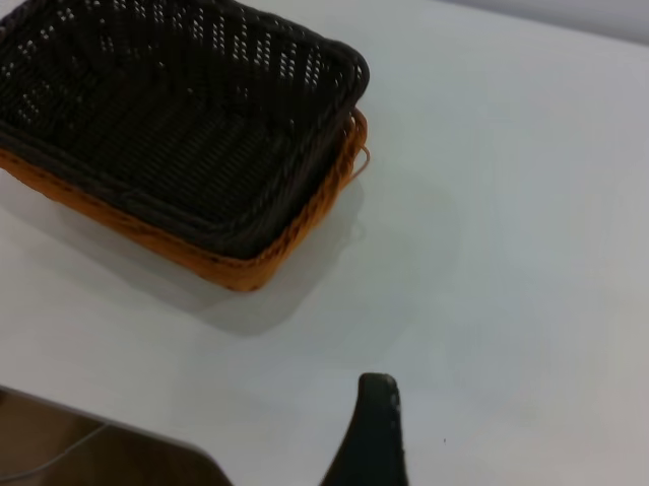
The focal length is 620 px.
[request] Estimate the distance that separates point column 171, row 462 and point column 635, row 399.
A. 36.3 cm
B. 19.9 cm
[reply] A.
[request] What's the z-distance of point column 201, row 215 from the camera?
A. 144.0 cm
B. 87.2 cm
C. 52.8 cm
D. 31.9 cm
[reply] C.
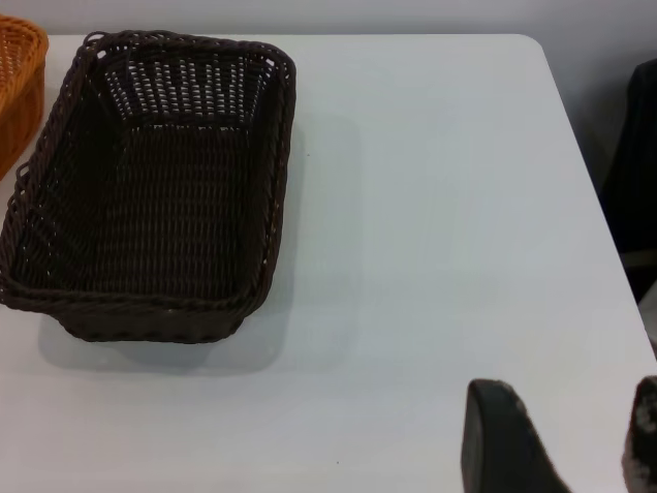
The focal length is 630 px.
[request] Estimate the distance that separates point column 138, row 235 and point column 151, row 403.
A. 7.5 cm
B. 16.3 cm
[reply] B.
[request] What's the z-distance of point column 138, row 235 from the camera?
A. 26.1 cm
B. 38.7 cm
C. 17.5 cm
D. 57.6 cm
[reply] D.
